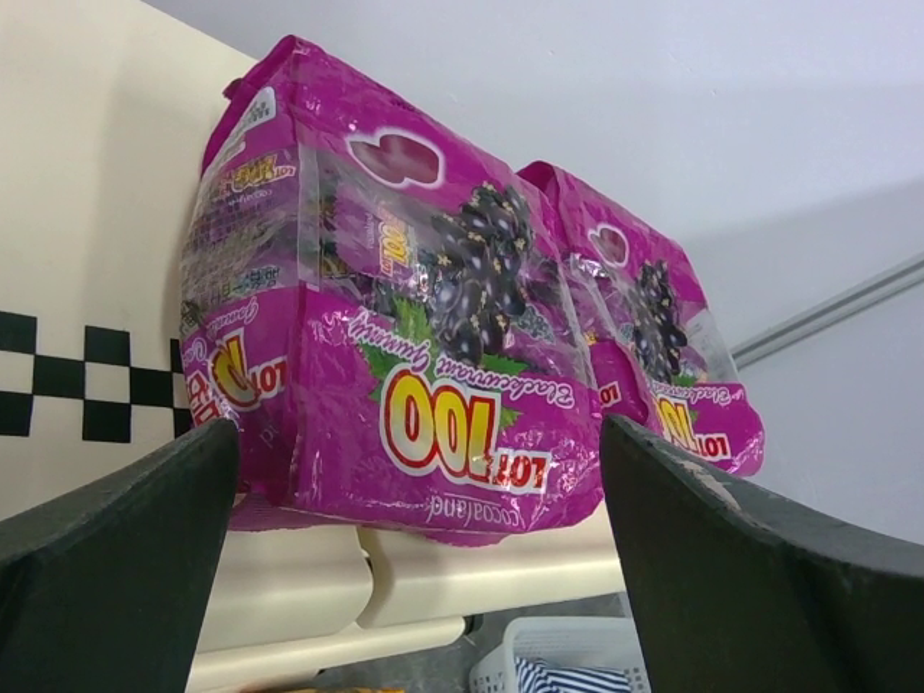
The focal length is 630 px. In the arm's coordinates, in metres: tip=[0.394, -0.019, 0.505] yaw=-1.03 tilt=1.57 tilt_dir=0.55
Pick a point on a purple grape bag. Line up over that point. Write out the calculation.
Purple grape bag: pixel (381, 347)
Spot straight below the gripper: (369, 458)
Gap right in the image ≈ -0.004 m
Gap up in the image ≈ 0.030 m
Image right, in the arm's axes = (cos(yaw), sin(yaw)) = (cos(-1.03), sin(-1.03)) = (0.515, -0.857)
Image up, in the arm's axes = (-sin(yaw), cos(yaw)) = (0.857, 0.515)
Move = gap right × image right + gap up × image up = -0.004 × (0.515, -0.857) + 0.030 × (0.857, 0.515) = (0.024, 0.019) m
New position = tip + move = (0.394, -0.019) + (0.024, 0.019) = (0.418, 0.000) m
Distance to move = √(0.024² + 0.019²) = 0.031 m
Lined up already (within 0.02 m)? 0.031 ≥ 0.02, so no
